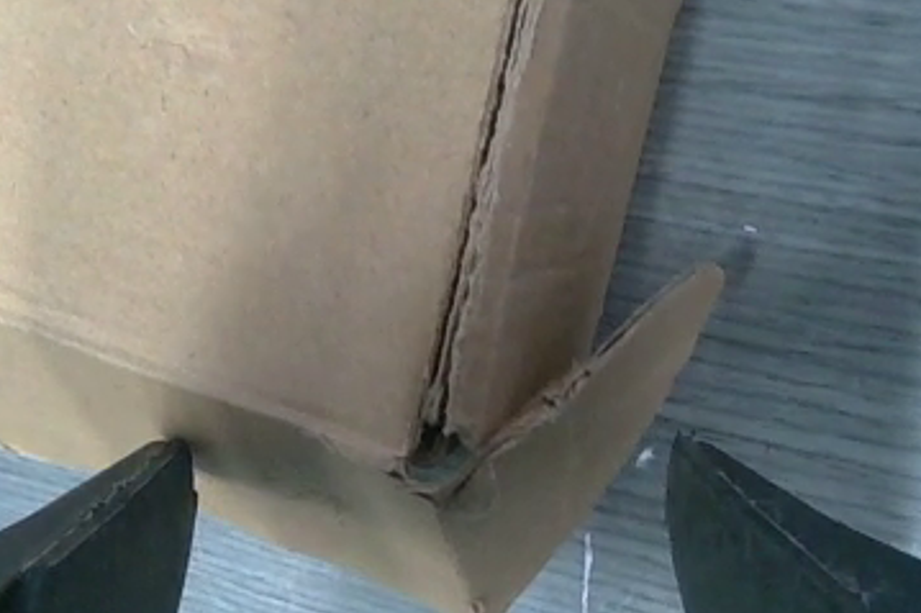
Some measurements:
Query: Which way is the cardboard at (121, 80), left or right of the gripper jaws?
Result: Left
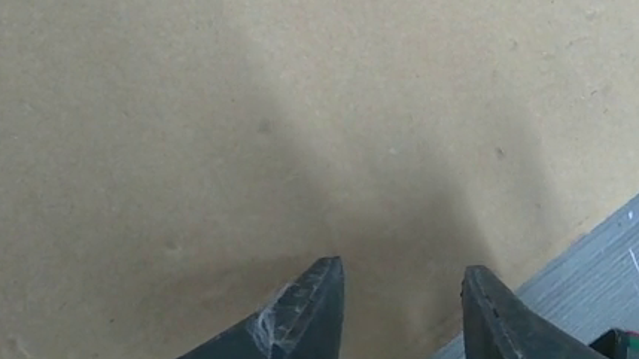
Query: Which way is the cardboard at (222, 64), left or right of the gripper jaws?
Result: Left
